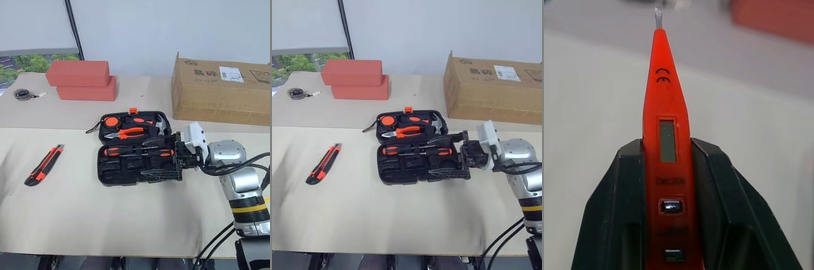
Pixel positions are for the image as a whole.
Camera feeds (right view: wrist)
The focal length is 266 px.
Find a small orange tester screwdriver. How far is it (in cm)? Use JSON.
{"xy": [663, 153], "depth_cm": 8.1}
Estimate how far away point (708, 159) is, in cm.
7.5
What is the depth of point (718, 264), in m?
0.063
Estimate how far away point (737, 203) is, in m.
0.061
